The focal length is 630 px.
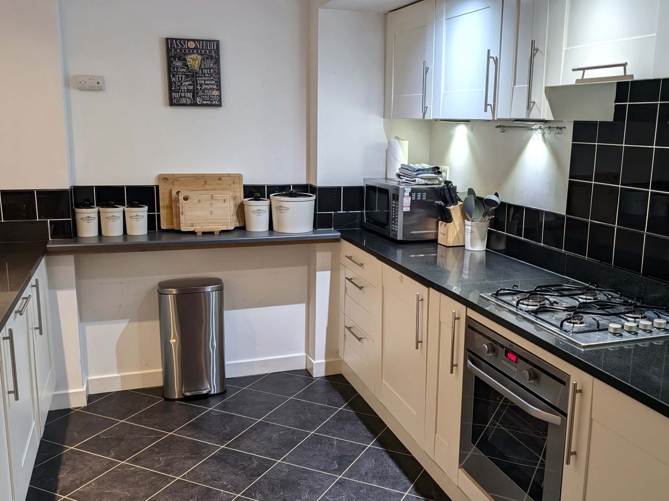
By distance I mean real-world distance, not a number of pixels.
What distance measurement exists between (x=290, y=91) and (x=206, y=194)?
0.78 m

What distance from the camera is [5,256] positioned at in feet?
9.69

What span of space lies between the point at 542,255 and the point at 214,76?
6.55 ft

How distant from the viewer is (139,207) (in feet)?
11.2

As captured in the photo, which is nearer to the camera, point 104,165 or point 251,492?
point 251,492

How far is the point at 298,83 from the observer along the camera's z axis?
12.1ft

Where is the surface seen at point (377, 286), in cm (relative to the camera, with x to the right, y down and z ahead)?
(21, 18, 312)

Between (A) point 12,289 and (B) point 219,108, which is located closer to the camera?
(A) point 12,289

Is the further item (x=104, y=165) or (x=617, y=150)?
(x=104, y=165)

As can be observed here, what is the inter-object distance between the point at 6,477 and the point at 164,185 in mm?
1865

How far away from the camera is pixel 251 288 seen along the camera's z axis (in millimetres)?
3766

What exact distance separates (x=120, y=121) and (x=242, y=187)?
75cm

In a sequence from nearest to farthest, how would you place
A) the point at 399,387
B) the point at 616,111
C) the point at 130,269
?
the point at 616,111, the point at 399,387, the point at 130,269

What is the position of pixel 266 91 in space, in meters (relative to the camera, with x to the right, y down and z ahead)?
(-0.39, -0.92, 3.63)

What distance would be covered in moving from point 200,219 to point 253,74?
2.90 feet

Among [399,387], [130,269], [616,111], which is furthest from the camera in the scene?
[130,269]

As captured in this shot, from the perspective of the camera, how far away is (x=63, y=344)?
336 centimetres

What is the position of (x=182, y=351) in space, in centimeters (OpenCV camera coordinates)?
(-83, 55, 344)

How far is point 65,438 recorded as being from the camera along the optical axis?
3066 millimetres

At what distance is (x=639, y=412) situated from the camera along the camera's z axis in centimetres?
149

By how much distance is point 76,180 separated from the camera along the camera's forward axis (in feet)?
11.1

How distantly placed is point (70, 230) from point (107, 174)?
37cm

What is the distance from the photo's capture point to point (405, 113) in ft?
11.3
